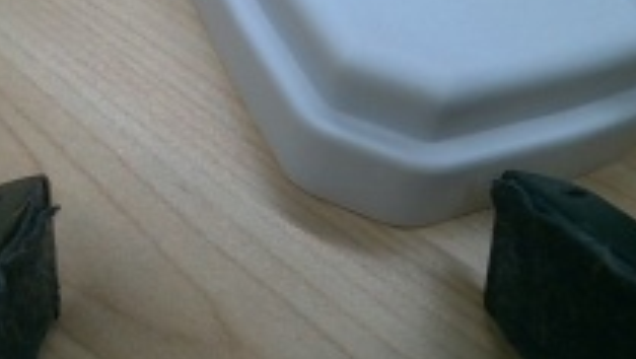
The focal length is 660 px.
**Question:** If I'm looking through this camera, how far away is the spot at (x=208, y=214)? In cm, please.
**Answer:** 11.3 centimetres

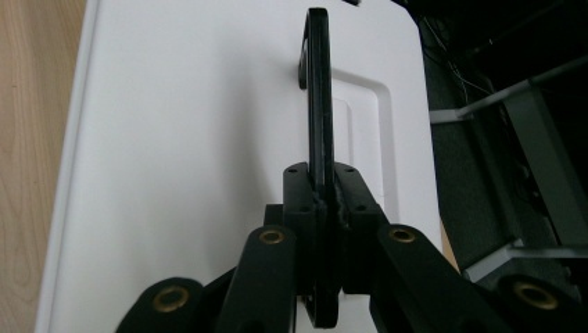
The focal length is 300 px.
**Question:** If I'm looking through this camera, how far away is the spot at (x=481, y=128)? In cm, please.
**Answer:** 172.9 centimetres

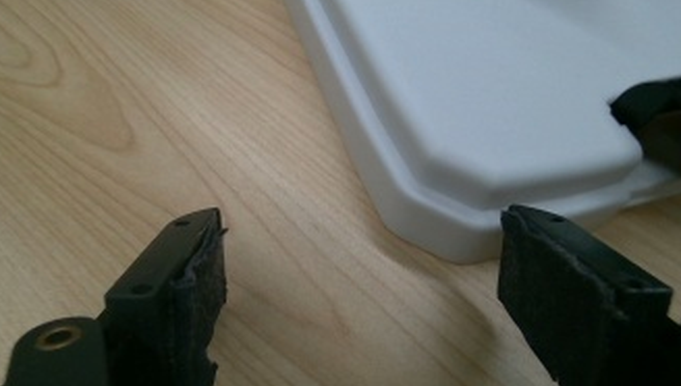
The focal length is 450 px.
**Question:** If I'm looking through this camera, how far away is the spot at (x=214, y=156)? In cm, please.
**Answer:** 12.9 centimetres

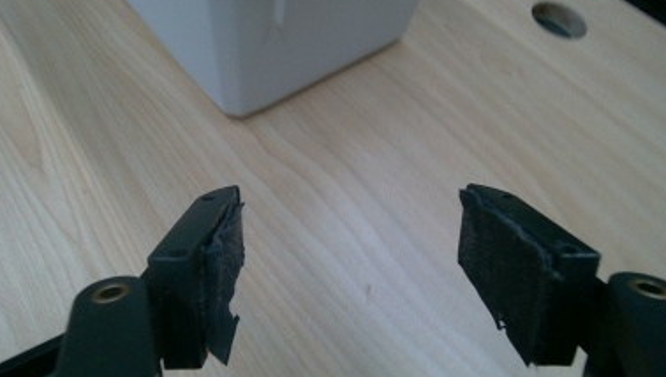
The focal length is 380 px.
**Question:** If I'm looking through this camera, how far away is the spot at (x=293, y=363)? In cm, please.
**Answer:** 17.3 centimetres

